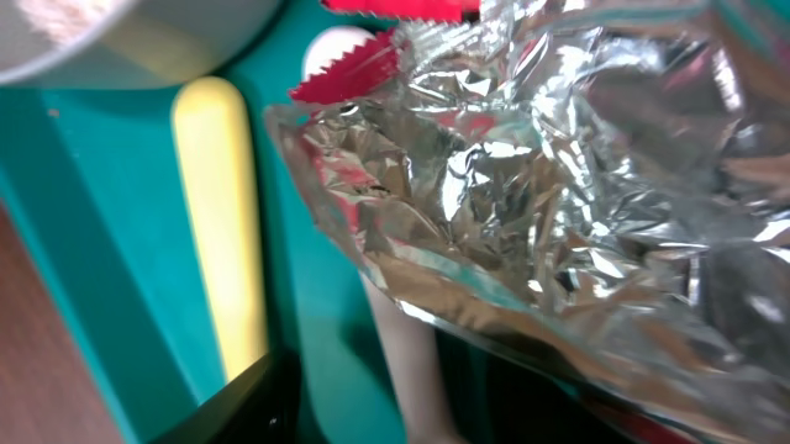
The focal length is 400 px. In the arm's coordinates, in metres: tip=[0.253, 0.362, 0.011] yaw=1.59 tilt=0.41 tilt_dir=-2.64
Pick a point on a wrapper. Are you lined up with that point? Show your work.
Wrapper: pixel (544, 185)
Where the gripper would land: (395, 357)
Gap right in the image ~ 0.033 m
Gap up in the image ~ 0.043 m
Image right, in the arm's axes = (cos(yaw), sin(yaw)) = (cos(1.59), sin(1.59)) = (-0.019, 1.000)
Image up, in the arm's axes = (-sin(yaw), cos(yaw)) = (-1.000, -0.019)
Move = gap right * image right + gap up * image up = 0.033 * (-0.019, 1.000) + 0.043 * (-1.000, -0.019) = (-0.044, 0.032) m
Goal = tip + move = (0.253, 0.362) + (-0.044, 0.032) = (0.209, 0.394) m
Length of the move = sqrt((-0.044)**2 + 0.032**2) = 0.054 m
Lined up (within 0.02 m)? 0.054 >= 0.02, so no
